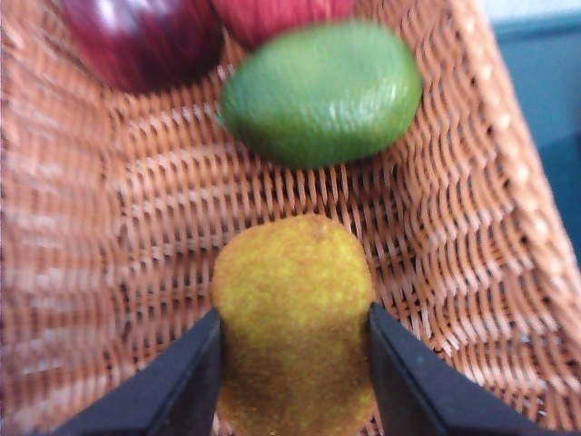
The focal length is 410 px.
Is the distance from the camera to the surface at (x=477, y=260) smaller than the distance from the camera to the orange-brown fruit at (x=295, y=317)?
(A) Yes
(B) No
(B)
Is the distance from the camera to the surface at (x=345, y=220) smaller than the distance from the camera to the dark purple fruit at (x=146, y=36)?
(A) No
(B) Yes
(A)
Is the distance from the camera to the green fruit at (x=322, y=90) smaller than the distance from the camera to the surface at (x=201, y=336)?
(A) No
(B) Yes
(A)
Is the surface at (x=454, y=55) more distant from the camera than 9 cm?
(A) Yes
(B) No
(A)
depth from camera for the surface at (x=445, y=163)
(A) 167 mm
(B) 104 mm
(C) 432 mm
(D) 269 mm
(A)
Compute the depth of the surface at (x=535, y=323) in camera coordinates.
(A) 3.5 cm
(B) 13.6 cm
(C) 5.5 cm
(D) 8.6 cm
(B)
